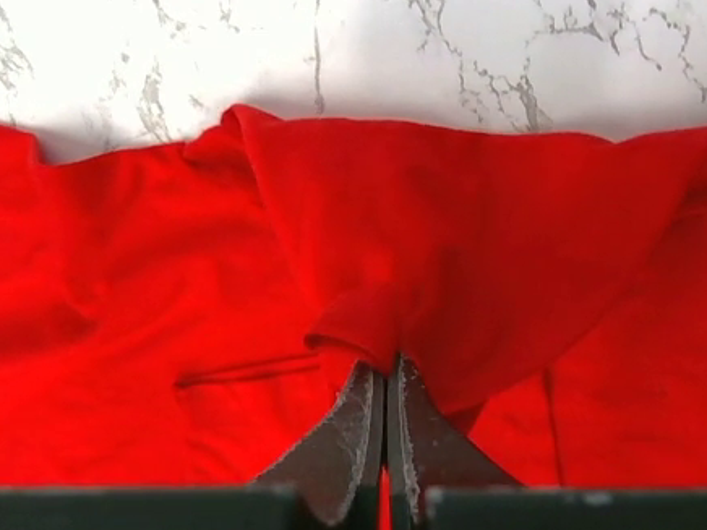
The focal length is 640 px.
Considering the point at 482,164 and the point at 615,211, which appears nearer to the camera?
the point at 615,211

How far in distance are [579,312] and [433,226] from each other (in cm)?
5.1

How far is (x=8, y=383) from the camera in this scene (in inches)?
12.74

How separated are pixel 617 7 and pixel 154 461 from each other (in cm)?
26.3

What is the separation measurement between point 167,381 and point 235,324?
1.84 inches

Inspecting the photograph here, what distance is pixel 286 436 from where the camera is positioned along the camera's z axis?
0.265m

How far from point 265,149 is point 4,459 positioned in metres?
0.244

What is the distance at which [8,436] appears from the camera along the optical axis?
13.21 inches

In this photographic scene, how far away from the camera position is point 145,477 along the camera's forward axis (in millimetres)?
303

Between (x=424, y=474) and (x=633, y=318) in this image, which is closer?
(x=424, y=474)

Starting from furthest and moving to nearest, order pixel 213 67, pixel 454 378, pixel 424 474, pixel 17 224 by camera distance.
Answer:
pixel 17 224
pixel 213 67
pixel 454 378
pixel 424 474

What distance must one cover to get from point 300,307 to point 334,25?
0.103 m

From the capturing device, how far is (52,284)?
0.962 feet

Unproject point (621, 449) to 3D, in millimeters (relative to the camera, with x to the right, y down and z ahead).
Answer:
(96, 66, 217)

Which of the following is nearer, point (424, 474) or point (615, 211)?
point (424, 474)

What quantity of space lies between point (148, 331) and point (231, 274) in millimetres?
51

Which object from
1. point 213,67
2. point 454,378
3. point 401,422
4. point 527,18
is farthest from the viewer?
point 213,67

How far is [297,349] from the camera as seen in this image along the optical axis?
9.90 inches

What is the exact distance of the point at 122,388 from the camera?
0.291 metres

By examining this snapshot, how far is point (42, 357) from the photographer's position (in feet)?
1.011

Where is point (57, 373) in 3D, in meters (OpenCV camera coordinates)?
(-0.140, 0.052, 0.307)

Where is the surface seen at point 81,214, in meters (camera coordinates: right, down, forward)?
(-0.112, -0.021, 0.270)

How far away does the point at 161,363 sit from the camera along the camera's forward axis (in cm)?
27.7
